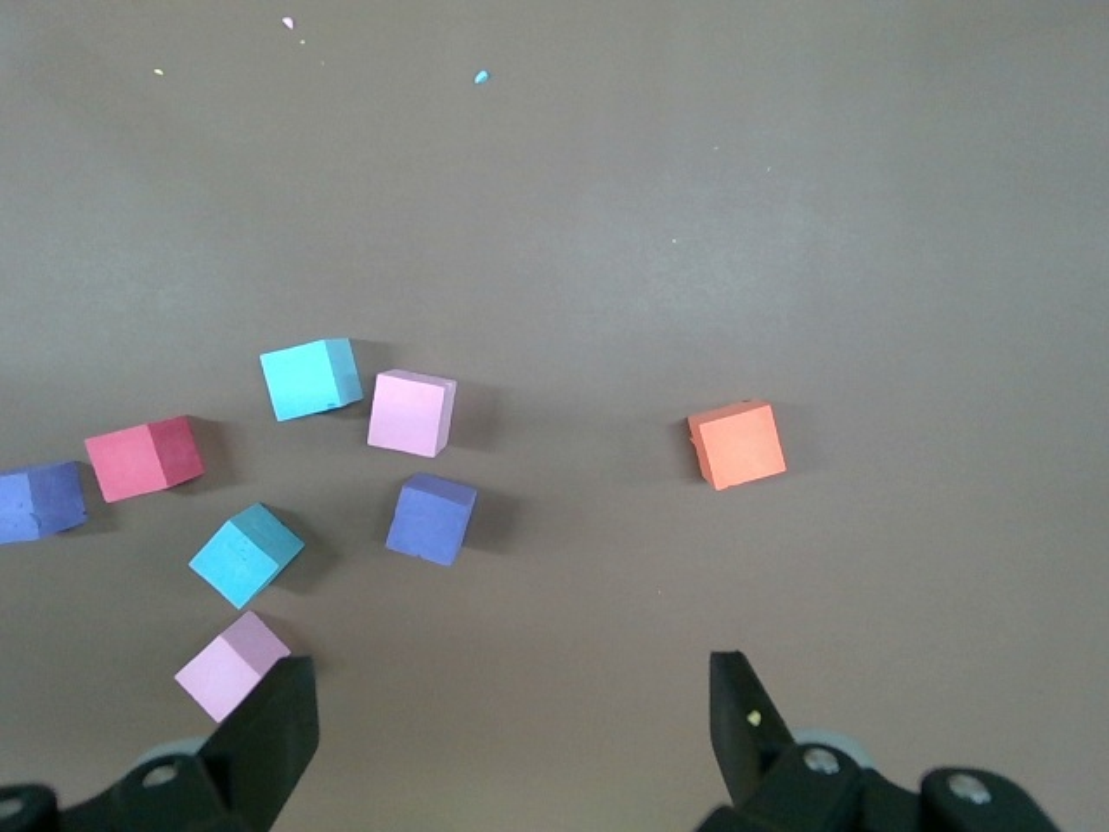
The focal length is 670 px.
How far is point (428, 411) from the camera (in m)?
0.567
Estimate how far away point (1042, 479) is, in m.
0.613
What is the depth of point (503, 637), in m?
0.654
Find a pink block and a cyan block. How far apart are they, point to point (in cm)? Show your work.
Pink block: at (411, 415), depth: about 56.8 cm
Cyan block: at (311, 378), depth: about 56.7 cm
Difference in the image plane: about 9.1 cm
Depth difference = 56.8 - 56.7 = 0.1 cm
Distance = sqrt(difference in the image plane^2 + depth difference^2) = sqrt(9.1^2 + 0.1^2) = 9.1 cm
